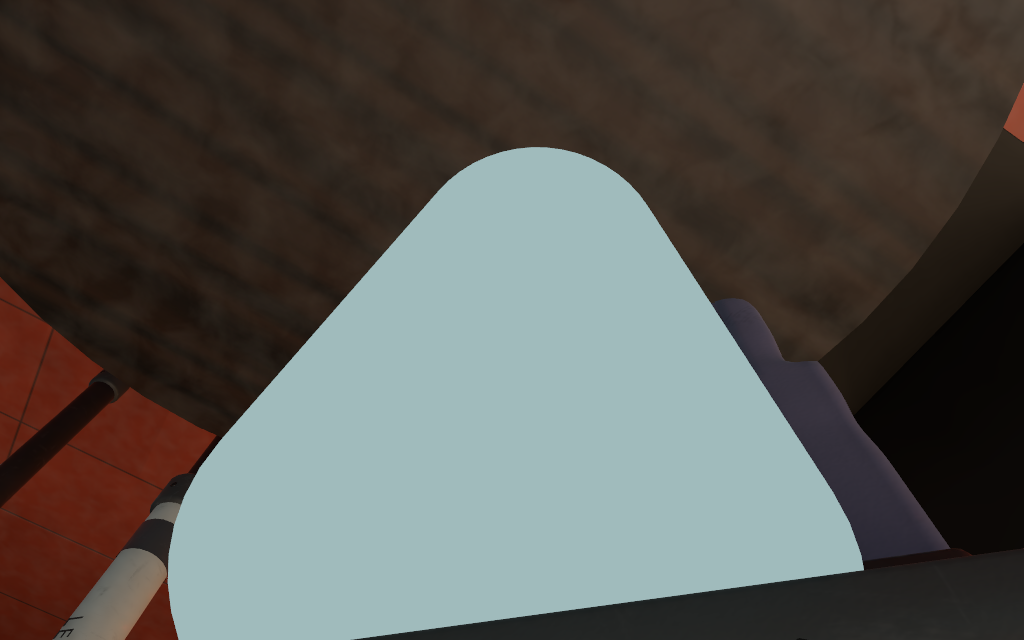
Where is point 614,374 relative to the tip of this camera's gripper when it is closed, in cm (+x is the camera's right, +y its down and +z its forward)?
(1.4, 0.0, 0.5)

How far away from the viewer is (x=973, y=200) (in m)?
0.86

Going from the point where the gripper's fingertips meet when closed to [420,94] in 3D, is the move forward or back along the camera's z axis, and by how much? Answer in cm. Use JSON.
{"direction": "forward", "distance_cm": 43.3}

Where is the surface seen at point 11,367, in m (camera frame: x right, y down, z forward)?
(-1.156, 0.110, 1.651)

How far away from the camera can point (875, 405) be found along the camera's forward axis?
0.97 meters

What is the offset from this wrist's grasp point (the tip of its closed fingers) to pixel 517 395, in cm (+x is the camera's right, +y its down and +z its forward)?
(-0.8, 0.5, 0.9)

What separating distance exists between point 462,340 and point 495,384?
4.23 inches

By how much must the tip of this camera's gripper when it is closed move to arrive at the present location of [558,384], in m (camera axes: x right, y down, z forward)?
(0.002, 0.003, 0.009)

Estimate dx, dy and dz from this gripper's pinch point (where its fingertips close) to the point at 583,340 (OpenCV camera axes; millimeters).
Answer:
(-3, -10, -97)

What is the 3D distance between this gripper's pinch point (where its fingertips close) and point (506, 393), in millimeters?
14

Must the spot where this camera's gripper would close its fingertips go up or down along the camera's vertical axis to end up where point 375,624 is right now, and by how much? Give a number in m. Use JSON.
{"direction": "down", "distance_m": 0.030}

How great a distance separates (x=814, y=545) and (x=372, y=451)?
7.1 centimetres

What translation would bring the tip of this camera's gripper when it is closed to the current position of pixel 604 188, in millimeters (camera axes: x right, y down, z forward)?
(6, -34, -33)

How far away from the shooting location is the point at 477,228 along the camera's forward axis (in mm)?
87

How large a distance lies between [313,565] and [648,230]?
0.216 feet

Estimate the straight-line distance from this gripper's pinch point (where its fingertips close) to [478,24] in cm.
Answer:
47.6

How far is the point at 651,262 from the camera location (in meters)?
0.09

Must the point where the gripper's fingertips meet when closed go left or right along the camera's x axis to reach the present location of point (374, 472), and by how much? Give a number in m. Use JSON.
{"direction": "left", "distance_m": 0.031}

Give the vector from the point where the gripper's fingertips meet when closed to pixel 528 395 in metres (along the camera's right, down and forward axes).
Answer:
(-0.005, 0.005, 0.010)

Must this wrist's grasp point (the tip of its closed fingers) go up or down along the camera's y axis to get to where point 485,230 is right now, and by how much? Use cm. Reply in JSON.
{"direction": "up", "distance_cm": 2.2}
